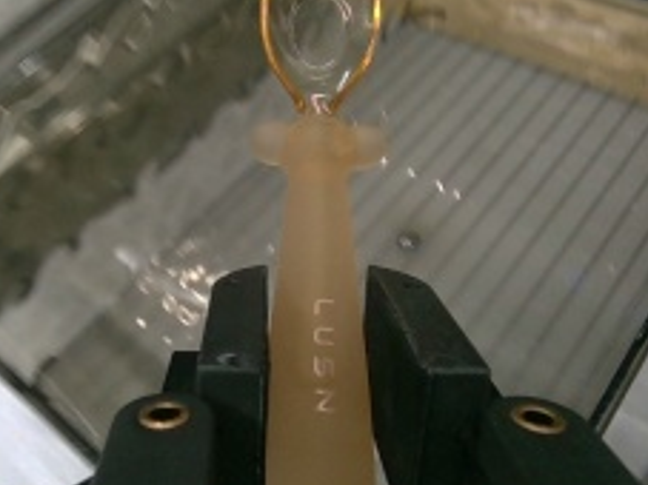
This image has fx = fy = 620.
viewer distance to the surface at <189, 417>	7 cm.
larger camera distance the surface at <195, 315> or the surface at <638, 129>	The surface at <638, 129>.
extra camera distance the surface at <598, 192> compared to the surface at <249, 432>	17 cm.
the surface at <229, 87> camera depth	22 cm.
